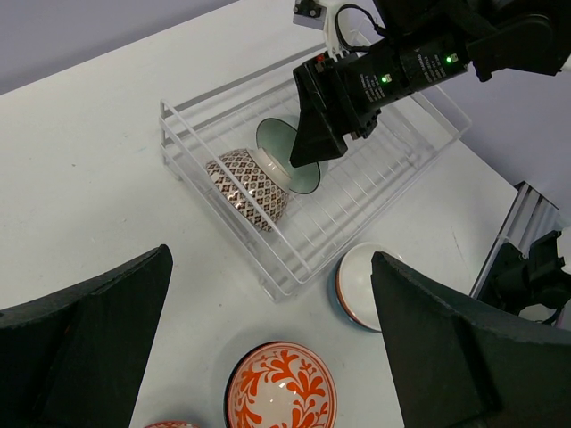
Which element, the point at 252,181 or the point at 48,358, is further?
the point at 252,181

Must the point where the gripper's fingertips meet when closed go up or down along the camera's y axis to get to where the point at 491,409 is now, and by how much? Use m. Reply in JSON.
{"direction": "down", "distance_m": 0.019}

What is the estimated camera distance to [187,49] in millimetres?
617

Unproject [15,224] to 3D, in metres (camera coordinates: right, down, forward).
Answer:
(-0.320, 0.009, 0.411)

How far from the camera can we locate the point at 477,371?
6.7 cm

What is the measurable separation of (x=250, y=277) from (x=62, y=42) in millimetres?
434

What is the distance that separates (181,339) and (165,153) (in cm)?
24.8

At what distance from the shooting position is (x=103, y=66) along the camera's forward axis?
21.52 inches

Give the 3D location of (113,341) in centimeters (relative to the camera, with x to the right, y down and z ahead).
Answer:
(-5.0, 3.7, 10.1)

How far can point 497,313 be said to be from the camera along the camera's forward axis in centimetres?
8.4

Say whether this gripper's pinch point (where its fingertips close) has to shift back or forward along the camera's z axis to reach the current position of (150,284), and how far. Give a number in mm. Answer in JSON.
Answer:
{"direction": "back", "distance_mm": 22}

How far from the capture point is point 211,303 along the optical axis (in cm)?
44.2

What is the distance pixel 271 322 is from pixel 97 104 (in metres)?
0.404

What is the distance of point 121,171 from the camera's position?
48.1cm

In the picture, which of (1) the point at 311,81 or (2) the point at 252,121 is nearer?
(1) the point at 311,81

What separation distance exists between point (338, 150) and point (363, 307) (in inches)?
9.26

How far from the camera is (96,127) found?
498 mm

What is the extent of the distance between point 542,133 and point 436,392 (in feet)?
2.543

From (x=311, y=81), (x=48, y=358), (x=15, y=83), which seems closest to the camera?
(x=48, y=358)

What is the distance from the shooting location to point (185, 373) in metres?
0.399

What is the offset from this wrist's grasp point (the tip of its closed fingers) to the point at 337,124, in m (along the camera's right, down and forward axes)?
(0.061, -0.113, 0.212)

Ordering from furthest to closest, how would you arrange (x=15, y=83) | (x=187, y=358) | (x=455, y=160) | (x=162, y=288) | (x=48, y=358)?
(x=455, y=160)
(x=15, y=83)
(x=187, y=358)
(x=162, y=288)
(x=48, y=358)

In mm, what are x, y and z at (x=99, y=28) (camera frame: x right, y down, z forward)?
(-284, -288, 530)

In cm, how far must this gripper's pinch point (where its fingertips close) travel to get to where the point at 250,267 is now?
33.5

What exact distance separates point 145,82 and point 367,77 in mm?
389

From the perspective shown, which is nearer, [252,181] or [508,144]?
[252,181]

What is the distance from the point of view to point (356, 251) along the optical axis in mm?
474
